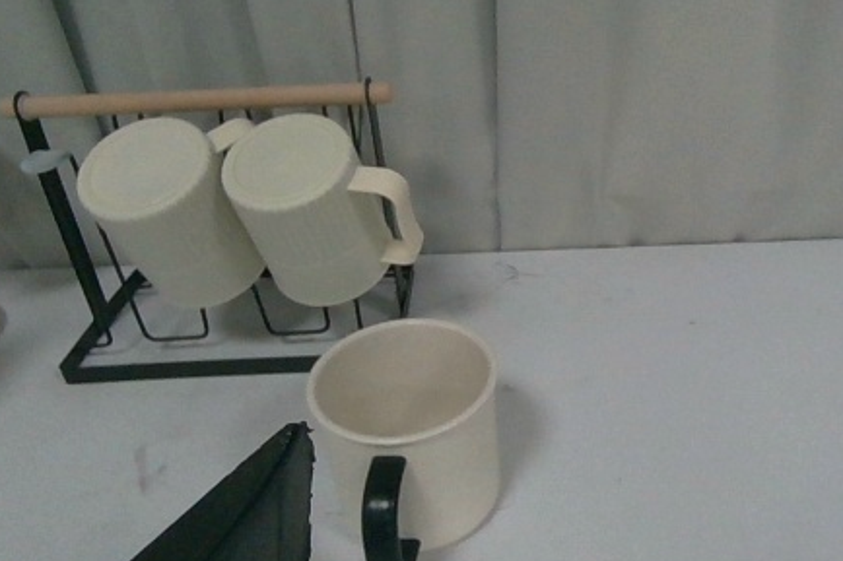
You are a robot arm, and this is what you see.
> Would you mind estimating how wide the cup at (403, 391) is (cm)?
8.3 centimeters.
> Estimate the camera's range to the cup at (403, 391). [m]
0.447 meters.
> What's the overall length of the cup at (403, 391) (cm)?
12.1 centimeters.
